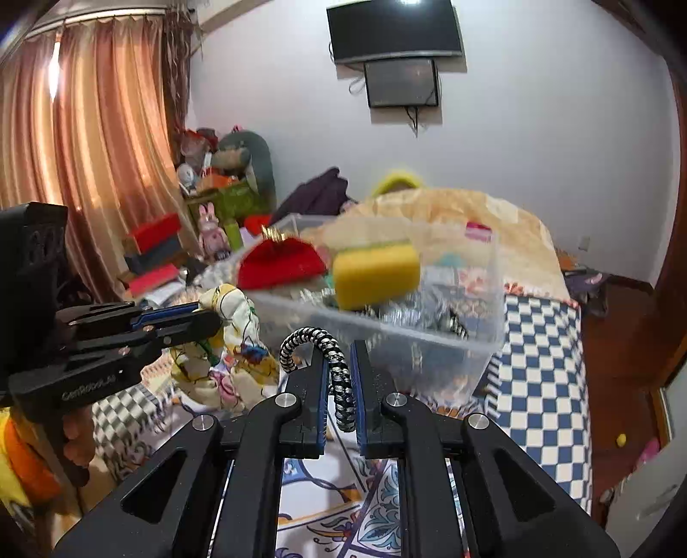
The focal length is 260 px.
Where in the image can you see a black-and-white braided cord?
[338, 368]

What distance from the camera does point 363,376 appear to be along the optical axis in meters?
0.092

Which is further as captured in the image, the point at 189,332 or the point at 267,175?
the point at 267,175

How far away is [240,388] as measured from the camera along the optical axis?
0.143m

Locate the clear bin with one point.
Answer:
(429, 338)

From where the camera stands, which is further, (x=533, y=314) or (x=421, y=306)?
(x=533, y=314)

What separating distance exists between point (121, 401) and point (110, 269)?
1.603 metres

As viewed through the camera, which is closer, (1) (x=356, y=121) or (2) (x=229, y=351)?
(2) (x=229, y=351)

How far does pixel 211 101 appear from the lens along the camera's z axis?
1591 millimetres

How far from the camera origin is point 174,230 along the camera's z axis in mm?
1073

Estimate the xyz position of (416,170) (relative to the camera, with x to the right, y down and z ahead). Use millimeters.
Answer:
(477, -677, 1419)

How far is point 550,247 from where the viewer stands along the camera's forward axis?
1.920 ft

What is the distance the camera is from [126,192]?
1.292 m

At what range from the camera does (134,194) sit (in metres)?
1.362

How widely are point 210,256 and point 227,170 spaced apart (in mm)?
888

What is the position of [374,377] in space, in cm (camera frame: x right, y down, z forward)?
(1.4, 3.4, 9.2)

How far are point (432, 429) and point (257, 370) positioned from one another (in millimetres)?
112

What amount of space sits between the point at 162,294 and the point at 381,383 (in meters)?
0.940

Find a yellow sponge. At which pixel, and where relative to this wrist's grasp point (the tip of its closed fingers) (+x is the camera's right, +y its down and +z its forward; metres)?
(375,275), offset (0.027, -0.043, 0.054)

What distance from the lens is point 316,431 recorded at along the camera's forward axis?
0.227 ft
